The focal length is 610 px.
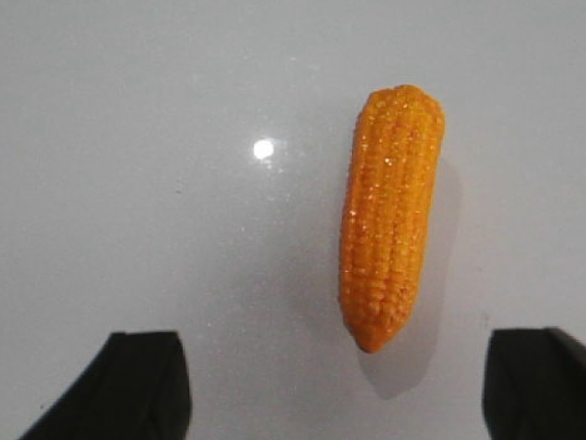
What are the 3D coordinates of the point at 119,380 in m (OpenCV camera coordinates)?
(-0.026, 0.024, 0.096)

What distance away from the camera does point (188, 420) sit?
0.378 ft

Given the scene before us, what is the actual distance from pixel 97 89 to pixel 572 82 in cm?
28.7

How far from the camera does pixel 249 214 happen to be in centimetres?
34.4

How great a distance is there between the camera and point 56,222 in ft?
1.170

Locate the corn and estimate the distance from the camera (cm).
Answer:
(391, 216), 28.7 cm

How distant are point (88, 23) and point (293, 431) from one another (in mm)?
295

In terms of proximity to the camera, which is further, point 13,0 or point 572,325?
point 13,0

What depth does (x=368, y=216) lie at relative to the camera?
0.950 feet

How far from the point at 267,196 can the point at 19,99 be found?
0.176m

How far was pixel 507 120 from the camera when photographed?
13.59 inches

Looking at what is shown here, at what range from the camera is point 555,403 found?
9.0 centimetres

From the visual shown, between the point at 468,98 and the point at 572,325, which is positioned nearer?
the point at 572,325

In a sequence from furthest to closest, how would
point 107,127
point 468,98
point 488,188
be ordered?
point 107,127 → point 468,98 → point 488,188

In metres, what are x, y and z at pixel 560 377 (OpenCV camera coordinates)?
(0.041, 0.024, 0.094)

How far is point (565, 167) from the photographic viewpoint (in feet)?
1.079

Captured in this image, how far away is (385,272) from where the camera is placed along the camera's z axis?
280mm

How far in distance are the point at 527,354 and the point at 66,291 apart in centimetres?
28.7
